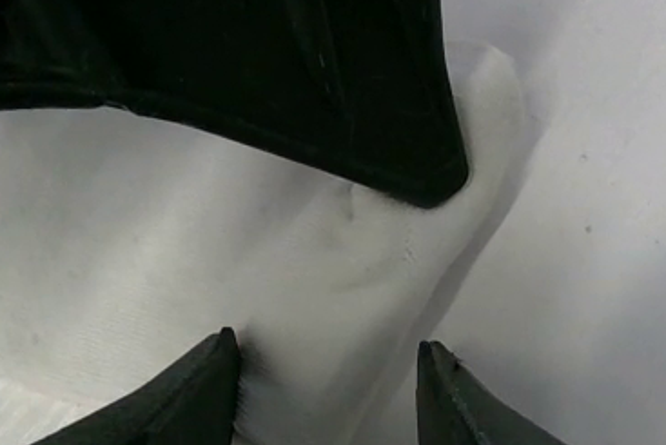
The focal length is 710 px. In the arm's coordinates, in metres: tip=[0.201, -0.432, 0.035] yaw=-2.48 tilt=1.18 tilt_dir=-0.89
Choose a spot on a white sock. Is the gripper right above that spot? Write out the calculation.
White sock: pixel (57, 247)
Where the gripper would land: (329, 359)
Error right in the image ≈ -0.073 m
Error up in the image ≈ 0.032 m
Image right, in the arm's axes = (cos(yaw), sin(yaw)) = (cos(-2.48), sin(-2.48)) = (-0.789, -0.614)
Image up, in the arm's axes = (-sin(yaw), cos(yaw)) = (0.614, -0.789)
Move = error right × image right + error up × image up = -0.073 × (-0.789, -0.614) + 0.032 × (0.614, -0.789) = (0.077, 0.020) m
Target = tip + move = (0.201, -0.432) + (0.077, 0.020) = (0.278, -0.412) m
Length of the move = √(0.077² + 0.020²) = 0.080 m
Lined up (within 0.02 m)? 0.080 ≥ 0.02, so no
